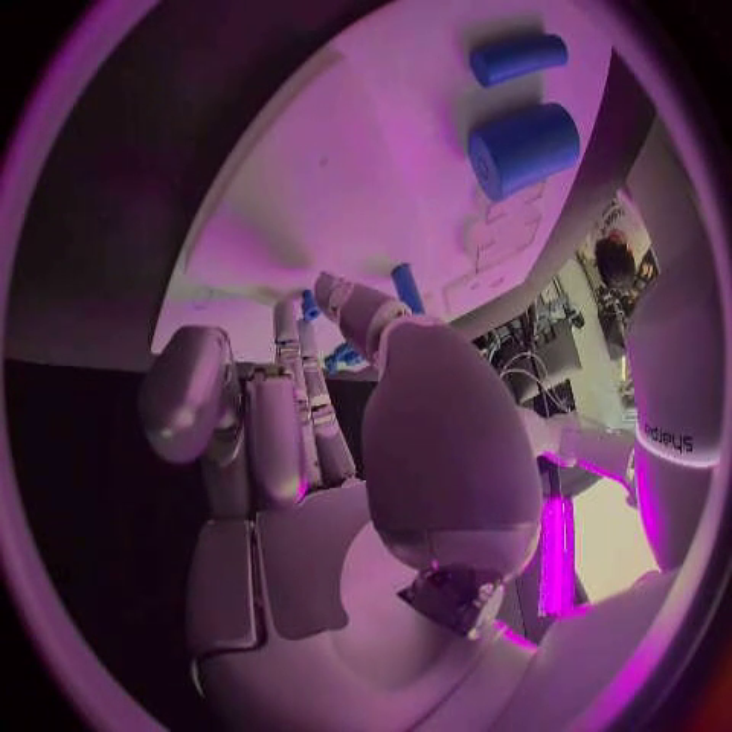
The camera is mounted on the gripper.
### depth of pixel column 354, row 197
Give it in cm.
Pixel column 354, row 197 sits about 8.9 centimetres away.

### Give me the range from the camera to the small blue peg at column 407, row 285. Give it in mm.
I'd estimate 141 millimetres.

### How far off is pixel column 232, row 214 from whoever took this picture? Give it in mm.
It's 70 millimetres away.

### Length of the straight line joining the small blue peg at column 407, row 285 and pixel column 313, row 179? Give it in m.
Somewhere around 0.089 metres.

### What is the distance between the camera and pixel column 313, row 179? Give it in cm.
It's 7.3 centimetres away.

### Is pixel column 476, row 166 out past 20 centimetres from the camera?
No

